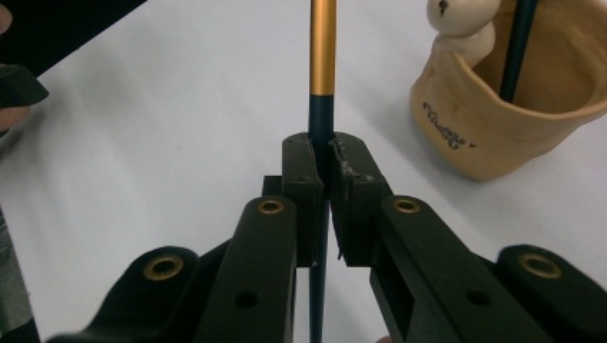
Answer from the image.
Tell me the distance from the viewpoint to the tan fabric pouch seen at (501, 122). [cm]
About 13.3 centimeters.
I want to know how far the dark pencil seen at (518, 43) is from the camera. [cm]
About 14.8 centimeters.
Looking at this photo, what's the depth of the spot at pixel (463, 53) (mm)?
About 135 millimeters.
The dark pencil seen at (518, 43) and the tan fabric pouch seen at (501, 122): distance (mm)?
About 47 millimeters.
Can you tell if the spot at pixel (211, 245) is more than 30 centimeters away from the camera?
No.
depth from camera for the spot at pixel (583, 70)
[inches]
About 5.7 inches.
